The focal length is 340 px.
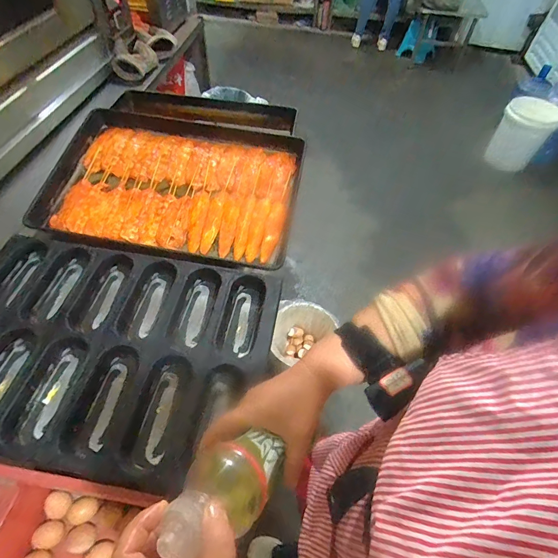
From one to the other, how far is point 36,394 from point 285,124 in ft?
3.299

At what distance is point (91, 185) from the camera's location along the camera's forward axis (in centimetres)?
86.0

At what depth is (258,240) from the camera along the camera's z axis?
790 mm

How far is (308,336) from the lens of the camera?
1.351m

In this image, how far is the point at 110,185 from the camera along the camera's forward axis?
861mm

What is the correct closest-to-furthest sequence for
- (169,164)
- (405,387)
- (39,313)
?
1. (405,387)
2. (39,313)
3. (169,164)

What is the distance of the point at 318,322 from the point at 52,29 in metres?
1.281

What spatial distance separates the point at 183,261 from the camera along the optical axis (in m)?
0.718

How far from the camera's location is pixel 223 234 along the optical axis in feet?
2.614

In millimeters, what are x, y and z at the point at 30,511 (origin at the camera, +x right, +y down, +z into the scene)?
(-449, 421, 609)

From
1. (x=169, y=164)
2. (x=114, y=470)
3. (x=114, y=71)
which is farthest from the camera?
(x=114, y=71)

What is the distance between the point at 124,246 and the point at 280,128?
69.0cm

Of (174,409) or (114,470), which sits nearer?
(114,470)

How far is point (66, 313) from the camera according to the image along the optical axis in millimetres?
623

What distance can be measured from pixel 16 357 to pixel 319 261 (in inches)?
49.49

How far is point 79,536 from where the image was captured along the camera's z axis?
23.85 inches

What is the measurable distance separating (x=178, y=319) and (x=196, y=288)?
0.083m

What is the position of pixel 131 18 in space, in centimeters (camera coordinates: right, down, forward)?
(-61.3, -108.2, 140.0)

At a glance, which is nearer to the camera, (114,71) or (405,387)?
(405,387)

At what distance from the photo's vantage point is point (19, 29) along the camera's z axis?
3.264 feet

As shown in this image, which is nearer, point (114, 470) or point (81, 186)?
point (114, 470)

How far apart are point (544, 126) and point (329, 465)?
258.6cm

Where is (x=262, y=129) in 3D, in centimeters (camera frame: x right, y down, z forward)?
(-5.8, -51.8, 116.8)
